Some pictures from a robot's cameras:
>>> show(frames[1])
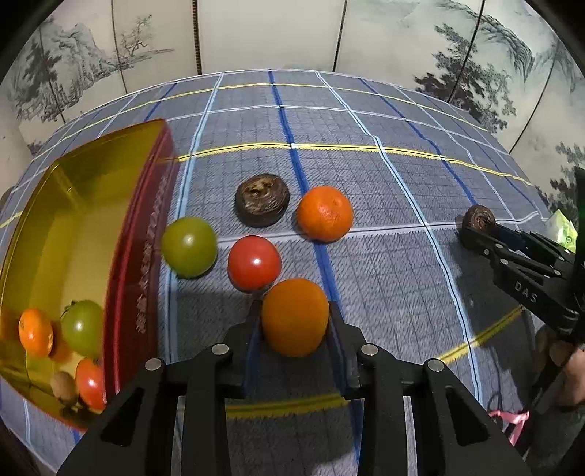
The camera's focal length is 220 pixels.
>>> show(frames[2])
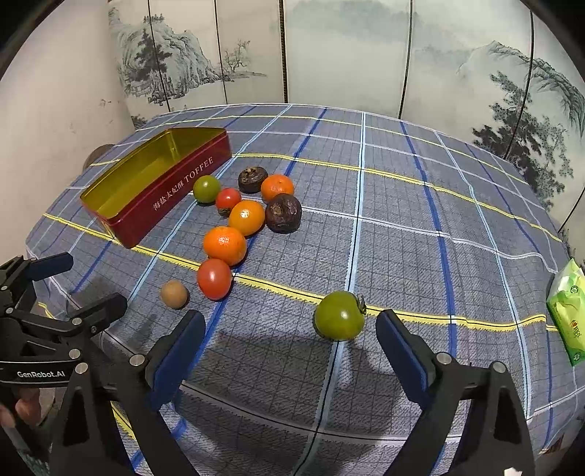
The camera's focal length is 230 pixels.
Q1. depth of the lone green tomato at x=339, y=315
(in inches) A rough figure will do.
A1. 6

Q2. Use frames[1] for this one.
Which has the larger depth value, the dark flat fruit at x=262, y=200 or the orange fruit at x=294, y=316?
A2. dark flat fruit

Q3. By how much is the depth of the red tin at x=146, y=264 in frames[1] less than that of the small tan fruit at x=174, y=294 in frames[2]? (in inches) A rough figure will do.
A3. 2

